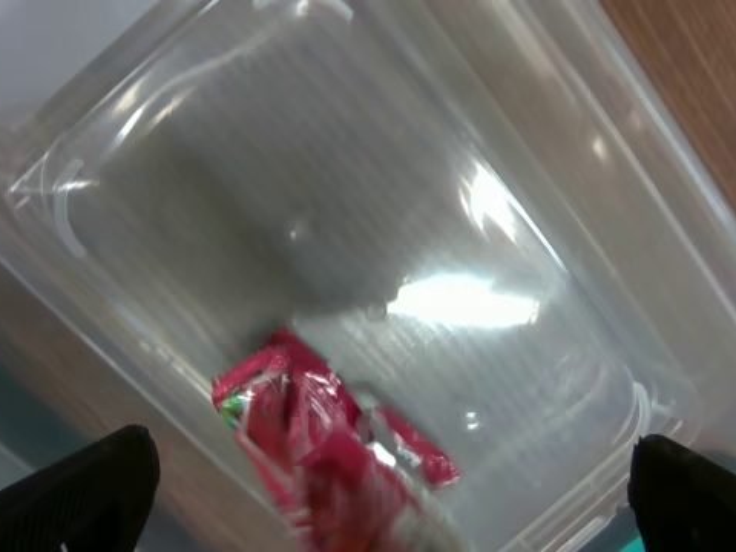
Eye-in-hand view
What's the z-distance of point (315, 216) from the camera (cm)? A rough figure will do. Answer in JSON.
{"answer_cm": 22}
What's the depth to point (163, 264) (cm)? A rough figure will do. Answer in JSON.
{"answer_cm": 22}
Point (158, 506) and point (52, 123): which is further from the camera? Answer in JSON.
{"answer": "point (158, 506)"}
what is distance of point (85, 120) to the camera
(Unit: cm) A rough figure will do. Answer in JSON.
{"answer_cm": 20}
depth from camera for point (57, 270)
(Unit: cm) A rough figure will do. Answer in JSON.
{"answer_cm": 21}
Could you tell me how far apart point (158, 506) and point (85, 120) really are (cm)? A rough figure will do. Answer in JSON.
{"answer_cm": 17}
